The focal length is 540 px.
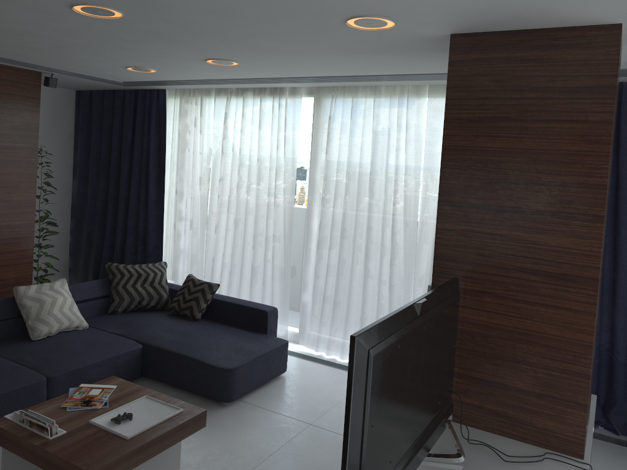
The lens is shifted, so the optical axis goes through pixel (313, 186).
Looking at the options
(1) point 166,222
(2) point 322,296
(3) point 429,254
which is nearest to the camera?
(3) point 429,254

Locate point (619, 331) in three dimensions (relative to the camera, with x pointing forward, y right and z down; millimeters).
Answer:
(3894, 2202, 1046)

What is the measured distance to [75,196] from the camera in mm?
6897

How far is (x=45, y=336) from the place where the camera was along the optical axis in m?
4.21

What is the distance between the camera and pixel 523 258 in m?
2.69

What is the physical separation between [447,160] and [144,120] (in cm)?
441

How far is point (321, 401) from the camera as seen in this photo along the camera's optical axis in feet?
13.7

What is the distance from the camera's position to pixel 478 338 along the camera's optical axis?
9.18 ft

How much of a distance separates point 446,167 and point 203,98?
3.72 metres

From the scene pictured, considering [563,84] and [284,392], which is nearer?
[563,84]

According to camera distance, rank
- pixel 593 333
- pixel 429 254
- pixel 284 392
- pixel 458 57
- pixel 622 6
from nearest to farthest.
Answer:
pixel 622 6, pixel 593 333, pixel 458 57, pixel 284 392, pixel 429 254

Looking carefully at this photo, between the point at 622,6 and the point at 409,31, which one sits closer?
the point at 622,6

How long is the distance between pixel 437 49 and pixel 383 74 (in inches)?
39.5

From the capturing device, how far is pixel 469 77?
111 inches

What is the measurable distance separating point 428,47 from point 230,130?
302cm

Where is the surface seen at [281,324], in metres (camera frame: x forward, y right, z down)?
(5.47, -0.33, 1.39)

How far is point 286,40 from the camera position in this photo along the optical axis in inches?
129

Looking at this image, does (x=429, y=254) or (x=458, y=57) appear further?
(x=429, y=254)

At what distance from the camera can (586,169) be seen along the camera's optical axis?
255 cm

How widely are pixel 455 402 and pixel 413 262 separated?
1.92 meters

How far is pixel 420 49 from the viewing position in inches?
129

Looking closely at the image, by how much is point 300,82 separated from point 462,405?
124 inches

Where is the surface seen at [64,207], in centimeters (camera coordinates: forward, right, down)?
(688, -316, 26)
